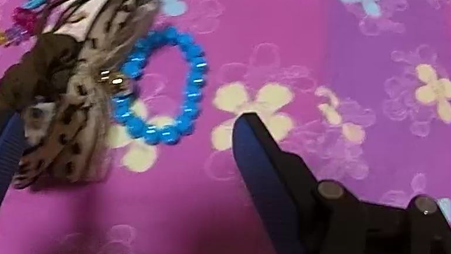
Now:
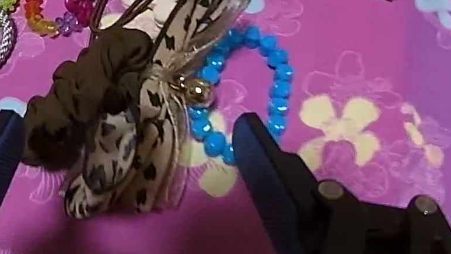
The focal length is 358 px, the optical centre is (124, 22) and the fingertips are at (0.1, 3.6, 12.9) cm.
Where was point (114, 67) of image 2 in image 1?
[46, 66]
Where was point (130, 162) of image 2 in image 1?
[55, 137]
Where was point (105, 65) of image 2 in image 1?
[37, 63]
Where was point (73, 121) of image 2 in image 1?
[14, 109]
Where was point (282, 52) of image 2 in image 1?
[196, 47]
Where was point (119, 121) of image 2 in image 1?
[48, 106]
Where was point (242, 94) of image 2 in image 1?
[162, 85]
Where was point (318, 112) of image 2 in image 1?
[232, 97]
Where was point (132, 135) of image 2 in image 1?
[54, 115]
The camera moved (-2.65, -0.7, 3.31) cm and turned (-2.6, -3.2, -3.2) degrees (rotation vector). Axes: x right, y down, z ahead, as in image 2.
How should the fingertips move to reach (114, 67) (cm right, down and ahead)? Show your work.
In image 1: (46, 66)
Lens distortion: small
Without the rotation = (46, 66) rotated by (2.6, 3.2, 3.2) degrees = (65, 45)
Disparity in x = 65 − 114 = -49 px
Pixels from centre = 65 − 124 = -59 px
Depth = (focal length × move right − pixels from centre × move ahead) ÷ disparity = (358 × (-2.65) − (-59) × 3.31) ÷ (-49) = (-948.7 − (-195.29)) ÷ (-49) = -753.41 ÷ (-49) = 15.4 cm
Right of the camera = (x − centre x) × depth ÷ focal length = (114 − 124) × 15.4 ÷ 358 = -0.4 cm
Down from the camera = (y − centre y) × depth ÷ focal length = (67 − 22) × 15.4 ÷ 358 = 1.9 cm
From the fingertips = (right, down, depth) − fingertips = (-0.4, 1.9, 15.4) − (0.1, 3.6, 12.9) = (-0.5, -1.7, 2.5) cm
Between the fingers? no
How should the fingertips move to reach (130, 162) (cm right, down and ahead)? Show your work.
In image 1: (55, 137)
Lens distortion: too large to triangulate
Depth ≈ 11.6 cm
Right of the camera ≈ 0.2 cm
Down from the camera ≈ 4.8 cm
From the fingertips = (right, down, depth) − fingertips = (0.2, 4.8, 11.6) − (0.1, 3.6, 12.9) = (0.1, 1.2, -1.3) cm
Between the fingers? yes
